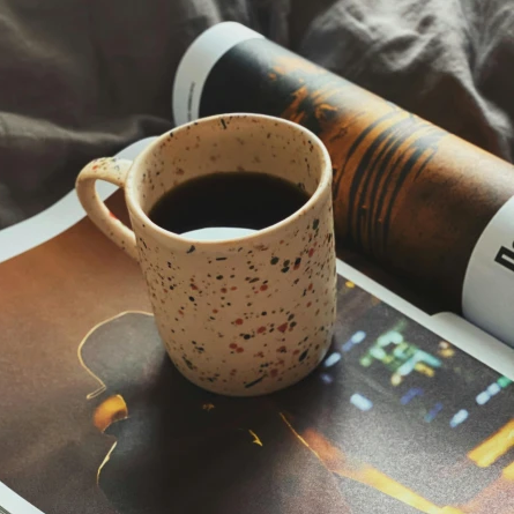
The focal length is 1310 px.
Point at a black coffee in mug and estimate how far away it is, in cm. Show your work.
Pixel: (228, 202)
Endpoints: (149, 210), (306, 194)
Apparent span = sqrt((306 - 149)**2 + (210 - 194)**2) = 158 px
Actual span ~ 6.6 cm
Depth = focal length * actual span / apparent span = 1310 * 6.6 / 158 = 54.7 cm
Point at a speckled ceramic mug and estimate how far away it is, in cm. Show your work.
Pixel: (233, 278)
Endpoints: (185, 126), (280, 387)
Apparent span = sqrt((280 - 185)**2 + (387 - 126)**2) = 278 px
Actual span ~ 11.1 cm
Depth = focal length * actual span / apparent span = 1310 * 11.1 / 278 = 52.3 cm
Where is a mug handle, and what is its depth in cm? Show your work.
Pixel: (97, 206)
Endpoints: (95, 159), (134, 259)
Apparent span = sqrt((134 - 95)**2 + (259 - 159)**2) = 107 px
Actual span ~ 4.6 cm
Depth = focal length * actual span / apparent span = 1310 * 4.6 / 107 = 56.3 cm
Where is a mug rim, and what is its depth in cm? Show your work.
Pixel: (228, 239)
Endpoints: (126, 195), (329, 168)
Apparent span = sqrt((329 - 126)**2 + (195 - 168)**2) = 205 px
Actual span ~ 7.8 cm
Depth = focal length * actual span / apparent span = 1310 * 7.8 / 205 = 49.8 cm
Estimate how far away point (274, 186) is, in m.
0.545
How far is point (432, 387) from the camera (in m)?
0.547
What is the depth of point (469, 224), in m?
0.550
